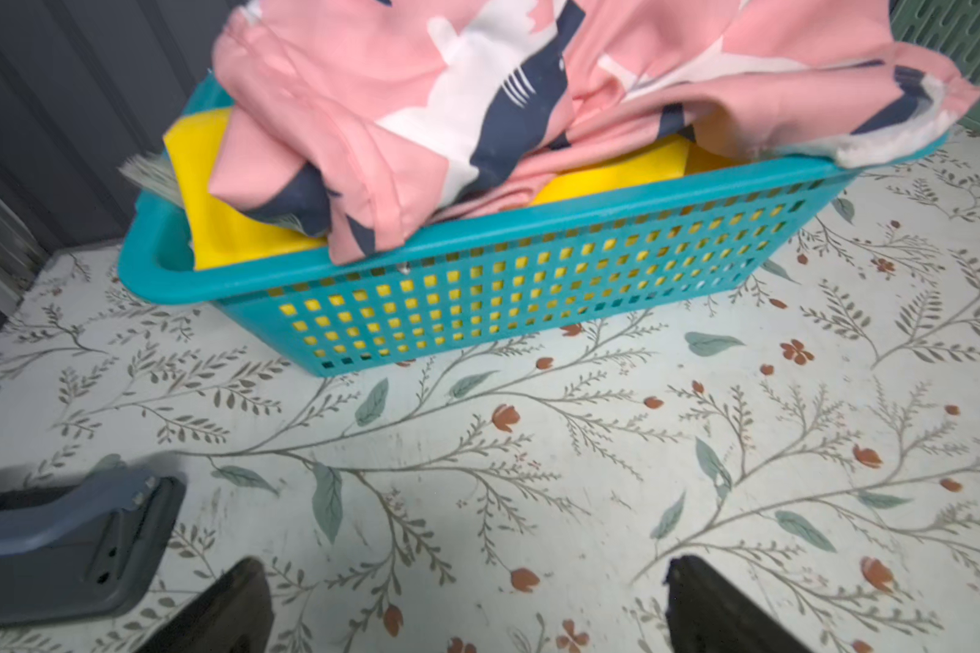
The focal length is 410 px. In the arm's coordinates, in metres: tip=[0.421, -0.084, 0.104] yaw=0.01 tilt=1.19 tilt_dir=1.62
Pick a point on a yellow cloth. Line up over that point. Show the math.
Yellow cloth: at (219, 219)
Where the gripper would land: (486, 640)
Error right in the picture ≈ -0.098 m
Error up in the picture ≈ 0.121 m
Picture right, in the arm's axes = (cos(yaw), sin(yaw)) = (cos(0.01), sin(0.01)) = (1.000, 0.010)
Picture up, in the arm's axes = (-sin(yaw), cos(yaw)) = (-0.010, 1.000)
Move = error right × picture right + error up × picture up = -0.098 × (1.000, 0.010) + 0.121 × (-0.010, 1.000) = (-0.099, 0.120) m
New position = tip + move = (0.421, -0.084) + (-0.099, 0.120) = (0.322, 0.036) m
Distance to move = √((-0.099)² + 0.120²) = 0.156 m
Lined up to begin with (within 0.02 m)? 0.156 ≥ 0.02, so no
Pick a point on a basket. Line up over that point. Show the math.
Basket: at (512, 282)
Where the gripper would land: (486, 640)
Error right in the picture ≈ 0.021 m
Error up in the picture ≈ 0.128 m
Picture right, in the arm's axes = (cos(yaw), sin(yaw)) = (cos(0.01), sin(0.01)) = (1.000, 0.010)
Picture up, in the arm's axes = (-sin(yaw), cos(yaw)) = (-0.010, 1.000)
Move = error right × picture right + error up × picture up = 0.021 × (1.000, 0.010) + 0.128 × (-0.010, 1.000) = (0.020, 0.128) m
New position = tip + move = (0.421, -0.084) + (0.020, 0.128) = (0.441, 0.044) m
Distance to move = √(0.020² + 0.128²) = 0.130 m
Lined up to begin with (within 0.02 m)? 0.130 ≥ 0.02, so no
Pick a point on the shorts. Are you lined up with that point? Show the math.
Shorts: at (449, 74)
Where the gripper would land: (486, 640)
Error right in the picture ≈ 0.000 m
Error up in the picture ≈ 0.139 m
Picture right, in the arm's axes = (cos(yaw), sin(yaw)) = (cos(0.01), sin(0.01)) = (1.000, 0.010)
Picture up, in the arm's axes = (-sin(yaw), cos(yaw)) = (-0.010, 1.000)
Move = error right × picture right + error up × picture up = 0.000 × (1.000, 0.010) + 0.139 × (-0.010, 1.000) = (-0.001, 0.139) m
New position = tip + move = (0.421, -0.084) + (-0.001, 0.139) = (0.420, 0.055) m
Distance to move = √((-0.001)² + 0.139²) = 0.139 m
Lined up (within 0.02 m)? 0.139 ≥ 0.02, so no
